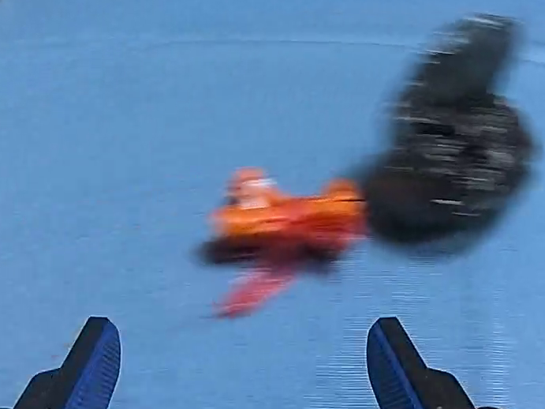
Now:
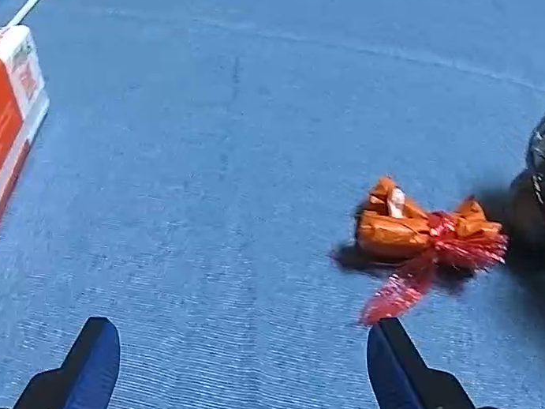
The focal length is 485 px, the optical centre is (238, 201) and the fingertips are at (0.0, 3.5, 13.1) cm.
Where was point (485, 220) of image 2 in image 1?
[351, 198]
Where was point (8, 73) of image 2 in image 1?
out of view
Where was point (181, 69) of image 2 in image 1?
[96, 87]
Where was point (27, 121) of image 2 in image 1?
out of view
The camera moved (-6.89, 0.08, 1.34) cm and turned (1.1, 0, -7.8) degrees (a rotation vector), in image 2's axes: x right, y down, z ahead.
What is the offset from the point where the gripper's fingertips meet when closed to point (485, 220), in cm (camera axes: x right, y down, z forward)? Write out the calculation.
Same point in image 1: (351, 198)
Lens distortion: too large to triangulate
Depth ≈ 21.9 cm
Right of the camera ≈ 12.3 cm
Down from the camera ≈ 1.0 cm
From the fingertips = (right, down, depth) - fingertips = (12.3, 1.0, 21.9) - (0.0, 3.5, 13.1) = (12.3, -2.5, 8.8) cm
If I closed now, would that point be between the fingertips? no
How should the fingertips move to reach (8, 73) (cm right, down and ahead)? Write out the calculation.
Same point in image 1: out of view, so can't triangulate
Depth ≈ 24.5 cm
Right of the camera ≈ -13.0 cm
Down from the camera ≈ -7.2 cm
From the fingertips = (right, down, depth) - fingertips = (-13.0, -7.2, 24.5) - (0.0, 3.5, 13.1) = (-13.0, -10.7, 11.4) cm
If I closed now, would that point be between the fingertips? no
